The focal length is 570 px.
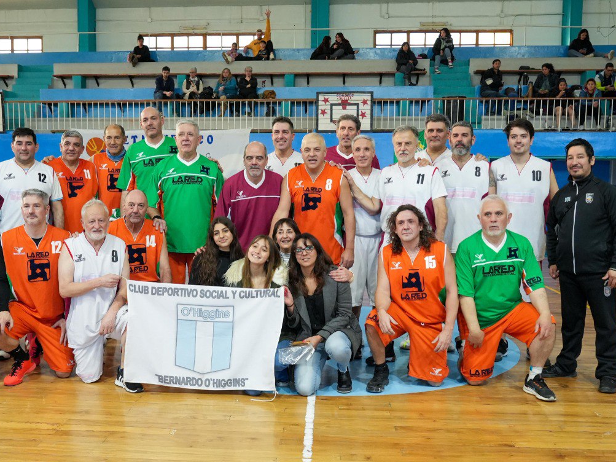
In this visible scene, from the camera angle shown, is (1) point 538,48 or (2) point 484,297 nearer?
(2) point 484,297

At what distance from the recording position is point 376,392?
4.38 metres

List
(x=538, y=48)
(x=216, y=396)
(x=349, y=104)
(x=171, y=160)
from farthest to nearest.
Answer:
(x=538, y=48), (x=349, y=104), (x=171, y=160), (x=216, y=396)

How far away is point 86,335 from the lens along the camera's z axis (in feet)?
14.6

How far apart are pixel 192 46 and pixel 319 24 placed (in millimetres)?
4628

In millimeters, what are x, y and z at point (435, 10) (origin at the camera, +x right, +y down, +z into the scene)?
(4412, -7654, 20188)

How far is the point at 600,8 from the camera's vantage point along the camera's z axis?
2004 cm

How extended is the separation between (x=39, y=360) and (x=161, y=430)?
1.95 meters

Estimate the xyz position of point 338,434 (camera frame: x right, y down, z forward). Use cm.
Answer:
(18, 126, 357)

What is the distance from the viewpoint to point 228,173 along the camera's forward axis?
11498 mm

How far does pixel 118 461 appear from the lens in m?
3.14

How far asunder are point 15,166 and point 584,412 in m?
5.11

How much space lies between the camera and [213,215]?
5.44m

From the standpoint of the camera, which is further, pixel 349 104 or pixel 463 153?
pixel 349 104

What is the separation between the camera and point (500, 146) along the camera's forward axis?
14717mm

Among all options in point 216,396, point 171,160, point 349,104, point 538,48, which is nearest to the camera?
point 216,396

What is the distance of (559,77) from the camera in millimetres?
16550

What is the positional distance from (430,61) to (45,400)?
17.2m

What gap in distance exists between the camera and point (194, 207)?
204 inches

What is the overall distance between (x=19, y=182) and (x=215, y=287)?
92.2 inches

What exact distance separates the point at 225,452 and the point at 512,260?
2.62 meters

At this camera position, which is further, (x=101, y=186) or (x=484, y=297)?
(x=101, y=186)

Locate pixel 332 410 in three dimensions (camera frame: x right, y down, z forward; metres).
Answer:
(0.17, 1.24, 3.99)
